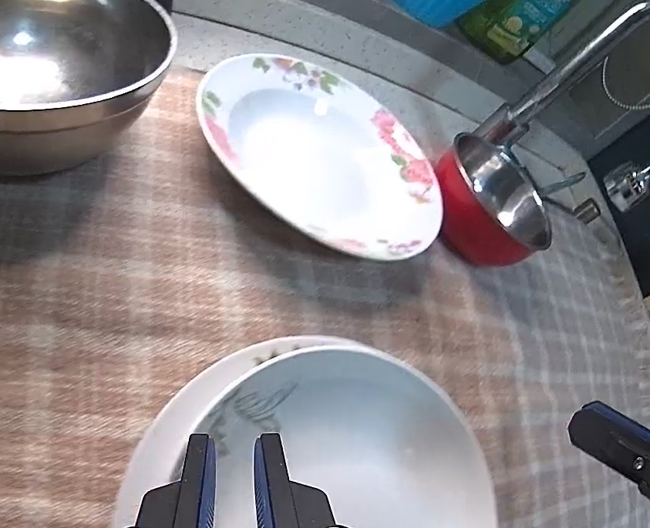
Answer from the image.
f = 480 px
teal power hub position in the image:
can't see any teal power hub
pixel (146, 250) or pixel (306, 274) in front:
pixel (146, 250)
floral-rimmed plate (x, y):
(159, 453)
